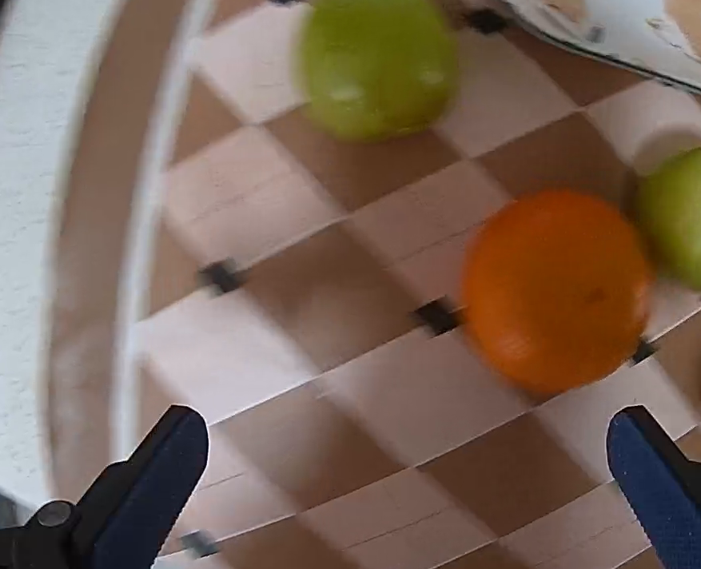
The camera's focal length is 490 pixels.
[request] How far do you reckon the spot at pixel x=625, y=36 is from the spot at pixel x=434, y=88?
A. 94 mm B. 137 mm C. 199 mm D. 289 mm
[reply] A.
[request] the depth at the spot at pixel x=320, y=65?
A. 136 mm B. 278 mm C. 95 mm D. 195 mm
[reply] A.
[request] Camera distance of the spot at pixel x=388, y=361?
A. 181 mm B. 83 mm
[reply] A.
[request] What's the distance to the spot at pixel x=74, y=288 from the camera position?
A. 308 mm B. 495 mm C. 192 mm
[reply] C.
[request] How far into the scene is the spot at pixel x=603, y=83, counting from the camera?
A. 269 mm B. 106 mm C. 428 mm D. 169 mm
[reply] D.
